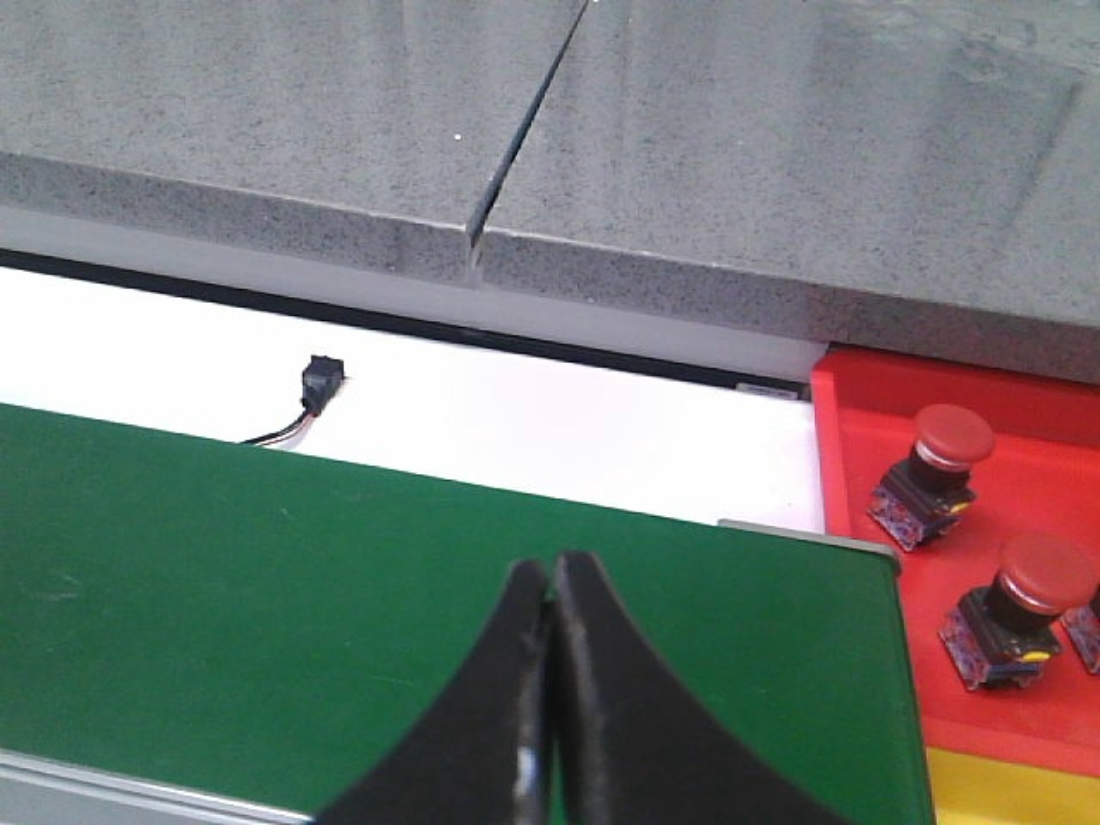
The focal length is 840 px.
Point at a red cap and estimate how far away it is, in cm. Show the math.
Position in the image: (1049, 576)
Edges: (1048, 535), (1048, 614)
Span in pixels = 614 - 535 = 79 px
Real span ≈ 3.4 cm
Depth = focal length · real span / span in pixels = 840 · 3.4 / 79 = 36.2 cm
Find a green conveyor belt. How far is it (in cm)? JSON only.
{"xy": [231, 619], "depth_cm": 32.1}
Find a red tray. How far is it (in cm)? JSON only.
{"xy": [1037, 482], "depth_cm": 49.9}
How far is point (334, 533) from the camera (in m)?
0.353
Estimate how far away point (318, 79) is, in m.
0.617
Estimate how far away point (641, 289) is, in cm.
49.5
